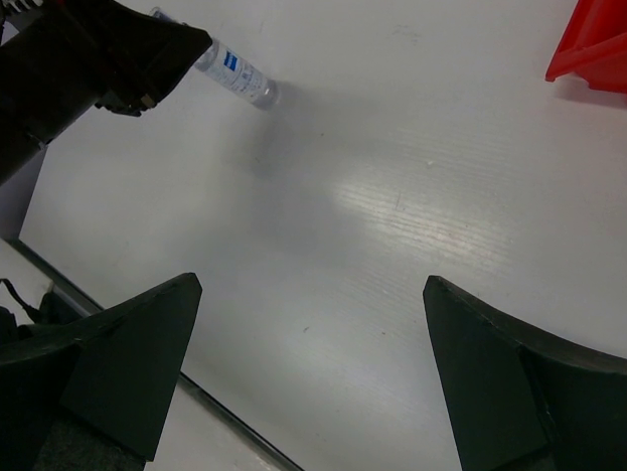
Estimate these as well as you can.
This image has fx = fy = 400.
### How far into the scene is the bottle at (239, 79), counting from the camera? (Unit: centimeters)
37.1

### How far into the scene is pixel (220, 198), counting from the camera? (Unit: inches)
16.8

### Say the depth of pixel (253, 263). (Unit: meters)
0.392

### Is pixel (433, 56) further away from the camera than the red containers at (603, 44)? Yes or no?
yes

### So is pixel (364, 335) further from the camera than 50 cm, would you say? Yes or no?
no

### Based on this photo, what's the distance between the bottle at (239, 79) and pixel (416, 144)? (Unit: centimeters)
17.7

